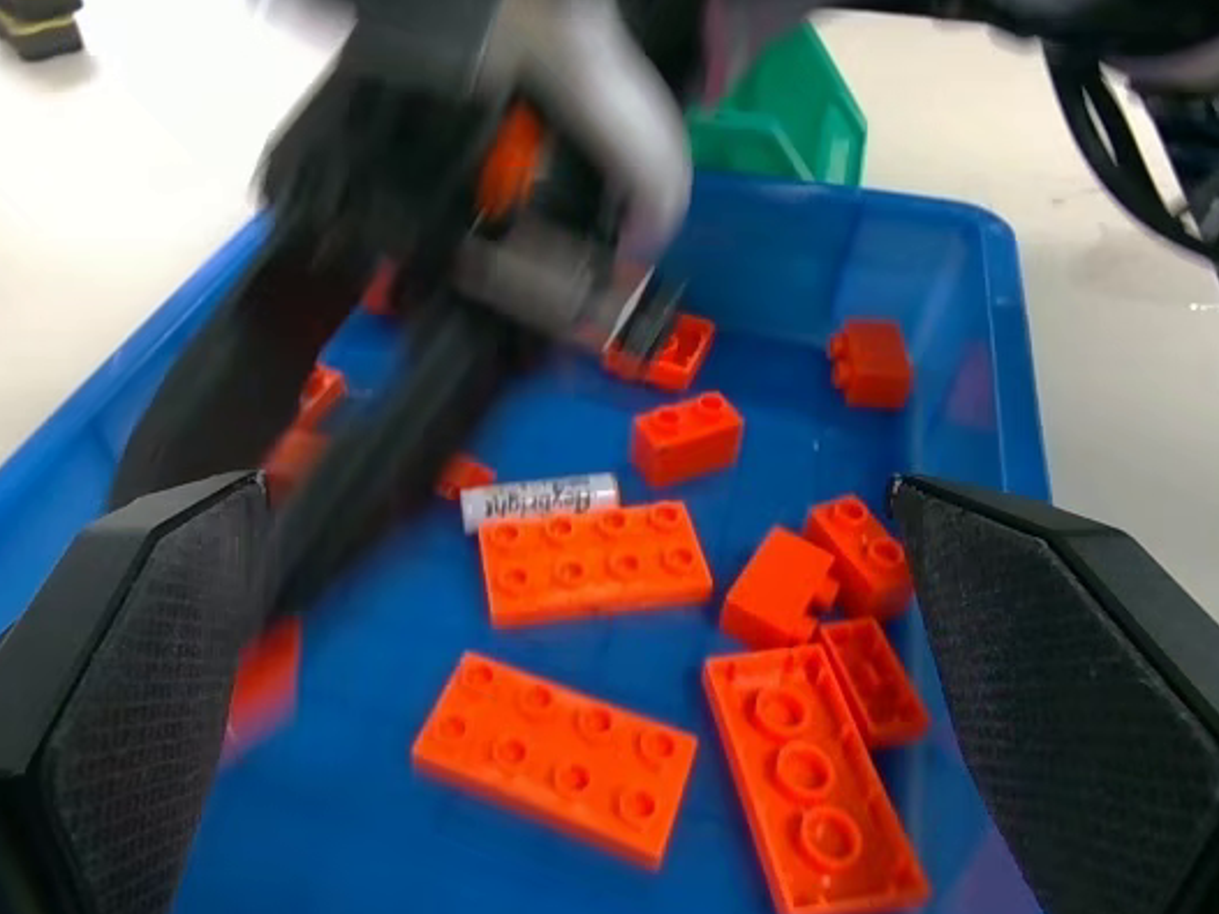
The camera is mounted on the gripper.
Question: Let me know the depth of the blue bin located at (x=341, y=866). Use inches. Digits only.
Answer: 8

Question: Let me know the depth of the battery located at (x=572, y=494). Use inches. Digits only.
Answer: 10

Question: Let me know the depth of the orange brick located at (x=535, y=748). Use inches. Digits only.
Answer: 8

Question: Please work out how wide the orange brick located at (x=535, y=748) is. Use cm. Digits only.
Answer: 3

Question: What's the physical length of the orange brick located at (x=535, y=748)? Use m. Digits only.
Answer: 0.06

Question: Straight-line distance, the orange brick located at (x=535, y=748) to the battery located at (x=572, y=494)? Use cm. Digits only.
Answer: 8

